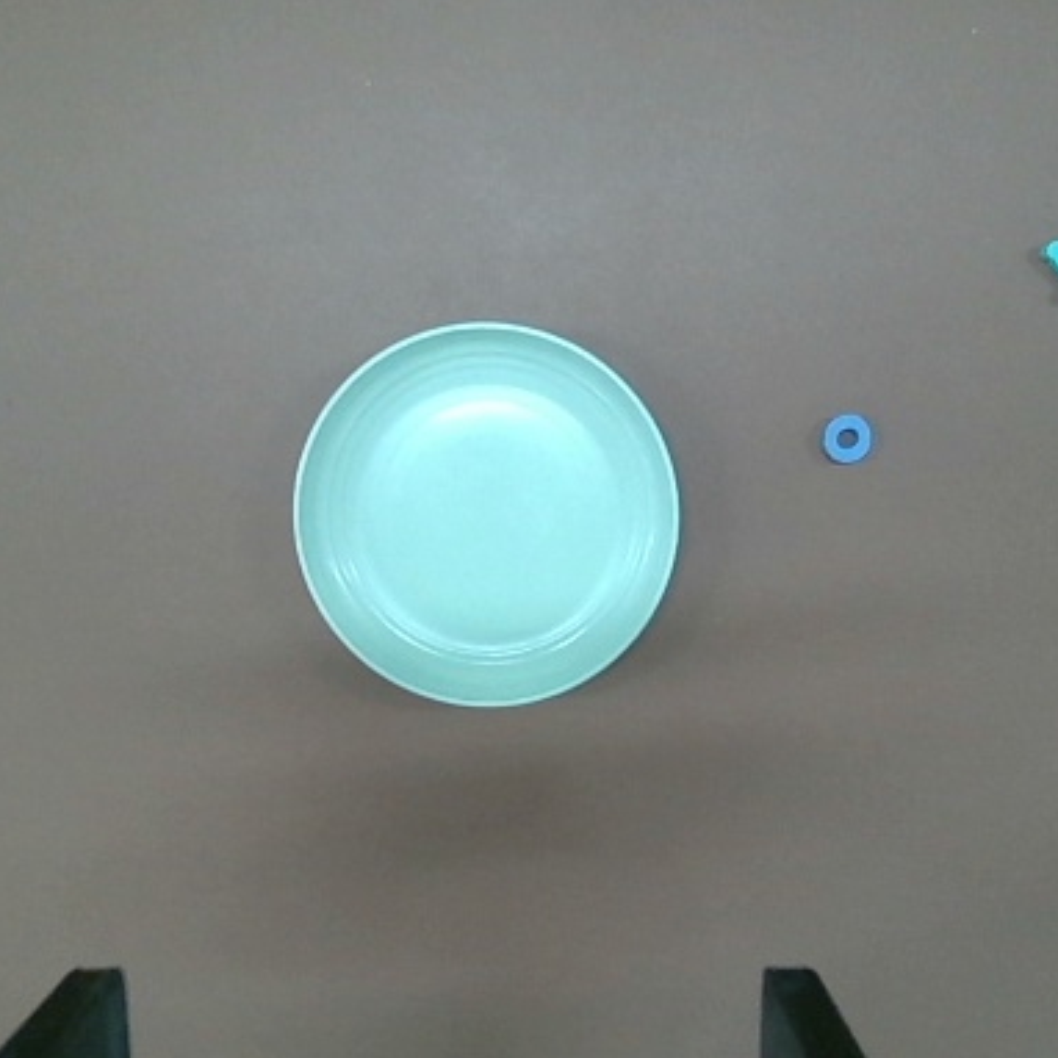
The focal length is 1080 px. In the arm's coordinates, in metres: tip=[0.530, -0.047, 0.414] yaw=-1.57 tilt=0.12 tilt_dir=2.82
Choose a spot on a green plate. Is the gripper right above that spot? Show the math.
Green plate: pixel (483, 516)
Spot straight below the gripper: (526, 541)
Gap right in the picture ≈ -0.023 m
Gap up in the picture ≈ 0.013 m
Picture right, in the arm's axes = (cos(yaw), sin(yaw)) = (cos(-1.57), sin(-1.57)) = (0.001, -1.000)
Picture up, in the arm's axes = (-sin(yaw), cos(yaw)) = (1.000, 0.001)
Move = gap right × picture right + gap up × picture up = -0.023 × (0.001, -1.000) + 0.013 × (1.000, 0.001) = (0.013, 0.023) m
Target = tip + move = (0.530, -0.047) + (0.013, 0.023) = (0.543, -0.024) m
Distance to move = √(0.013² + 0.023²) = 0.026 m
Lined up (within 0.02 m)? 0.026 ≥ 0.02, so no
